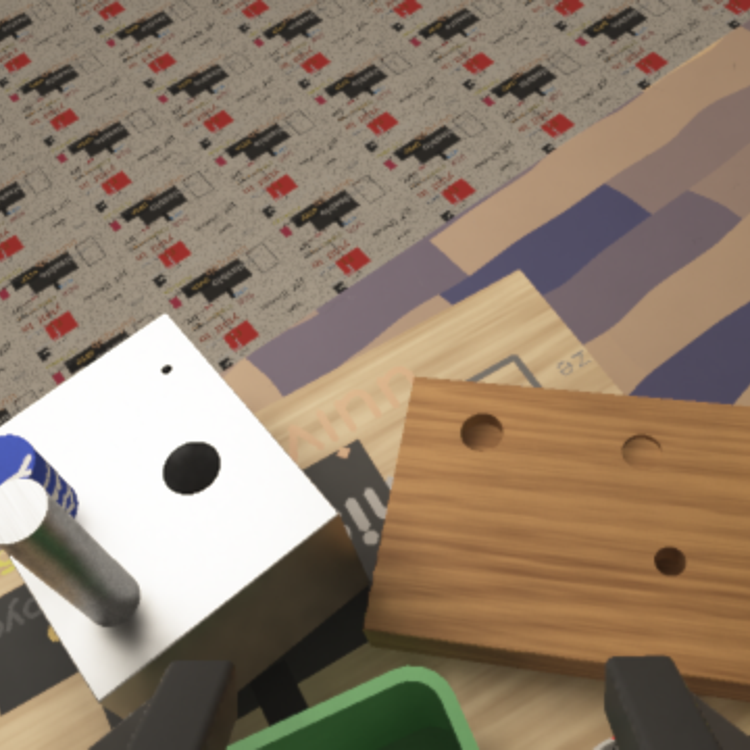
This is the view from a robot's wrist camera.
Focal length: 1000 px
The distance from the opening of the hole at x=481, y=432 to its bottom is 8 mm.
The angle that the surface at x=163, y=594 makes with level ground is 0°.
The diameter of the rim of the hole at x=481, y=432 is 16 mm.
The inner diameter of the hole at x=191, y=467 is 21 mm.
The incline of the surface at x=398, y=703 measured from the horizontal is 90°.
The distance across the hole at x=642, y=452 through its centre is 14 mm.
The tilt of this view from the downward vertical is 33°.
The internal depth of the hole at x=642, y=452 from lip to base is 3 mm.
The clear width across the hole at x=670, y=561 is 11 mm.
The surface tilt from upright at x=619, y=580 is 90°.
